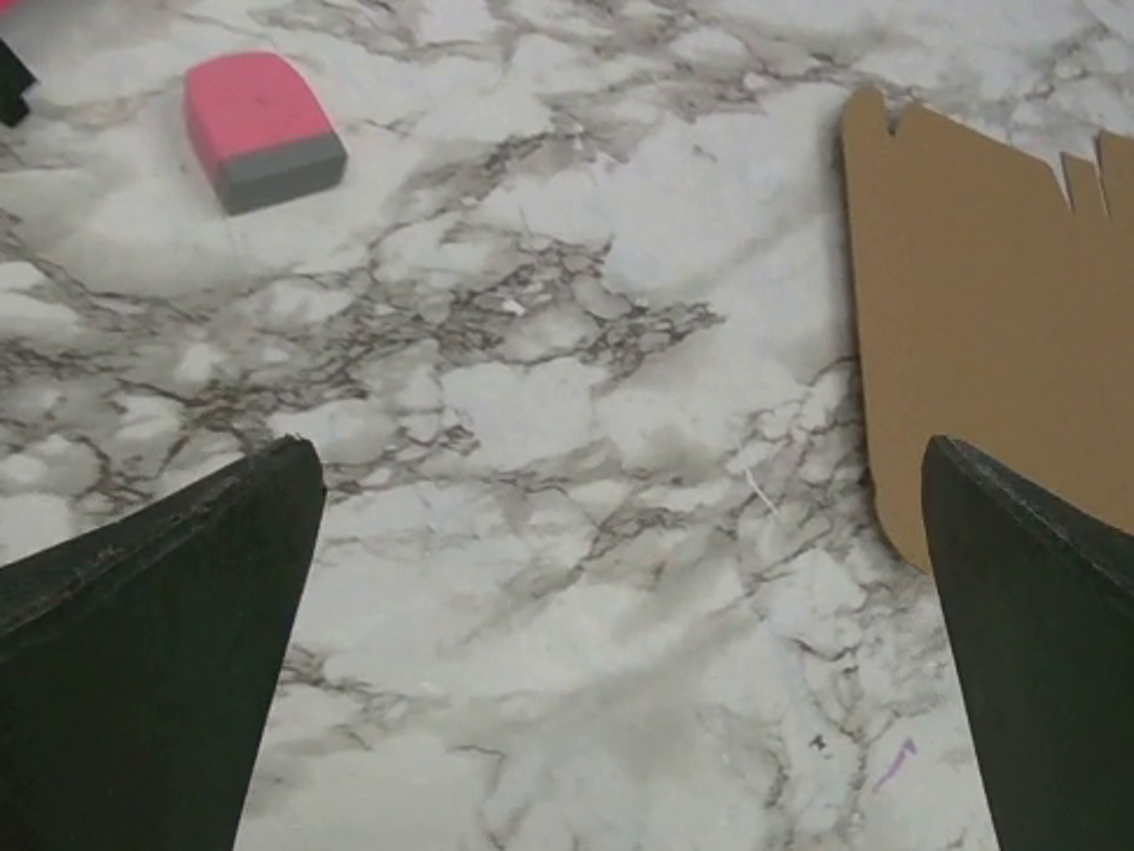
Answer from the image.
Measured across, the pink eraser comes to 45 mm.
The 3D distance between the cardboard located at (1093, 333) and the pink eraser located at (260, 132) comes to 408 mm.
By my estimate, the cardboard is 525 mm from the camera.
